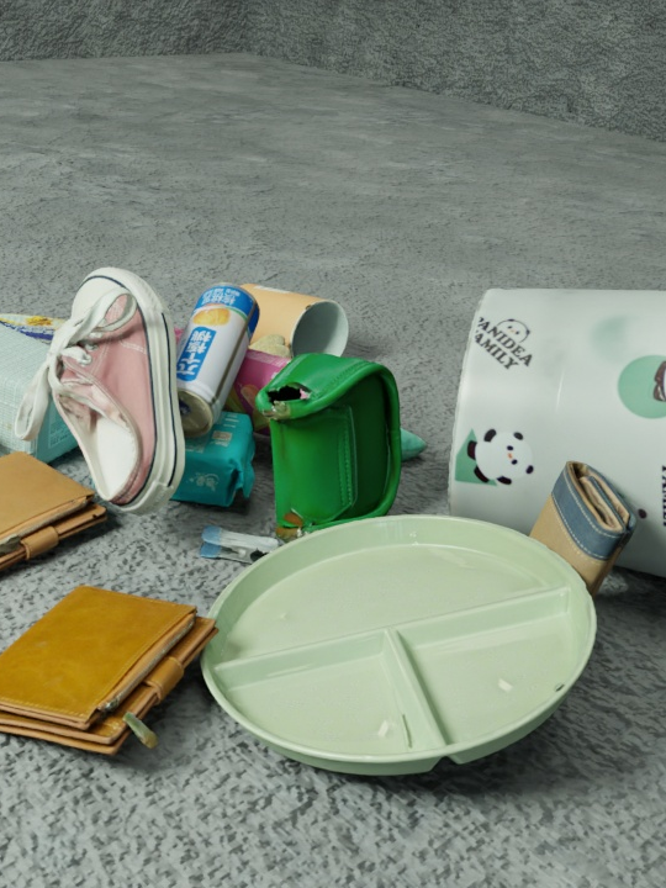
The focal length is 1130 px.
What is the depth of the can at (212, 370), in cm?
89.3
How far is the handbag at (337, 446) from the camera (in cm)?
83.8
